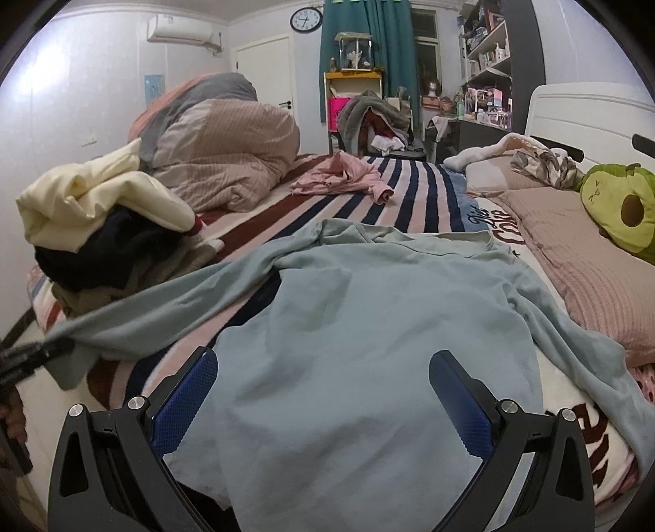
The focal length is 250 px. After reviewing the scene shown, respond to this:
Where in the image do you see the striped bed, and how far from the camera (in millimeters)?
(409, 192), 719 millimeters

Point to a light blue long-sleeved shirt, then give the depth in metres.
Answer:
(368,318), 0.273 metres

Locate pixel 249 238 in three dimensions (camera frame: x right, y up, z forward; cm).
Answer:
(-14.0, 7.7, 47.6)

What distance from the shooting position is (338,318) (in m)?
0.277

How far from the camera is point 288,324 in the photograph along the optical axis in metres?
0.260

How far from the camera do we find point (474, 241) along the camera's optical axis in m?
0.423

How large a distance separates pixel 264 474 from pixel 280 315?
0.170 m

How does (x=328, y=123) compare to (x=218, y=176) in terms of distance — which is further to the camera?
(x=328, y=123)

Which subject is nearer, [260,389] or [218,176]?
[260,389]

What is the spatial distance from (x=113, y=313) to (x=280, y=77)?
11.400ft

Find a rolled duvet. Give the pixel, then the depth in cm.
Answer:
[221, 151], 62.2 cm

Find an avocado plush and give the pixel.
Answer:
(622, 204)

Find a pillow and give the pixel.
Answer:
(581, 262)

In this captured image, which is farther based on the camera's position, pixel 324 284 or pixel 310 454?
pixel 324 284

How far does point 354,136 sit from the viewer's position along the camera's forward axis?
5.955ft

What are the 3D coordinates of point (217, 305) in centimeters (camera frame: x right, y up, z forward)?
(-13.6, -3.6, 31.1)

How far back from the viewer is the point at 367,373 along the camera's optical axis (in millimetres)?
217

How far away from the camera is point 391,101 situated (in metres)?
2.180

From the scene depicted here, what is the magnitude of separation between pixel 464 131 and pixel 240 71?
315.5 cm

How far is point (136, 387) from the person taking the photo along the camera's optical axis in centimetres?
20.4

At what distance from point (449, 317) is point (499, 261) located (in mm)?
205

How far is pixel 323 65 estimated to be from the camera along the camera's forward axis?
7.109 feet

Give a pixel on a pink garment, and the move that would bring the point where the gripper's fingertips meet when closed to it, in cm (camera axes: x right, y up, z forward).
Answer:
[339,176], offset (5.5, 34.6, 59.3)
